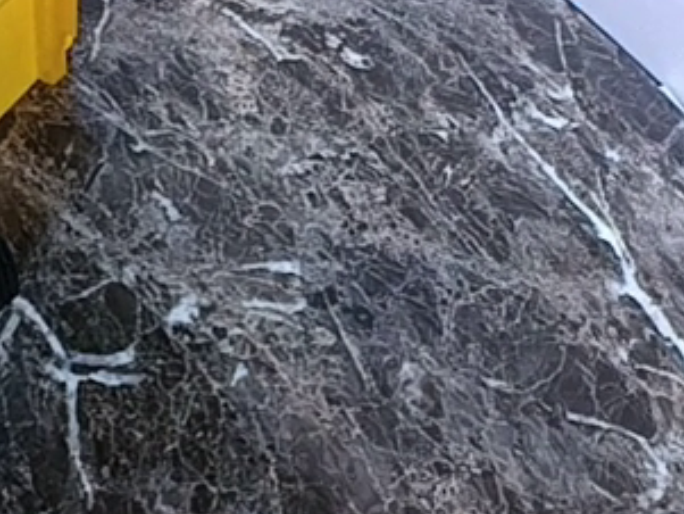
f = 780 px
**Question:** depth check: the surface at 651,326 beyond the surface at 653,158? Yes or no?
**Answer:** no

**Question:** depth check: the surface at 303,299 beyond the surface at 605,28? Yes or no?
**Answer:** no

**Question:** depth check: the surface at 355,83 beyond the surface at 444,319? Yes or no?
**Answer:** yes

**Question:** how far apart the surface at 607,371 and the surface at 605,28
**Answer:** approximately 265 mm

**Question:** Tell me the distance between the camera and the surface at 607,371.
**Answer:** approximately 324 mm

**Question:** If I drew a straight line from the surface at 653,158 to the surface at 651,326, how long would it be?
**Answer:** approximately 108 mm

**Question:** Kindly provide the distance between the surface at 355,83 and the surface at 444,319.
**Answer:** approximately 125 mm

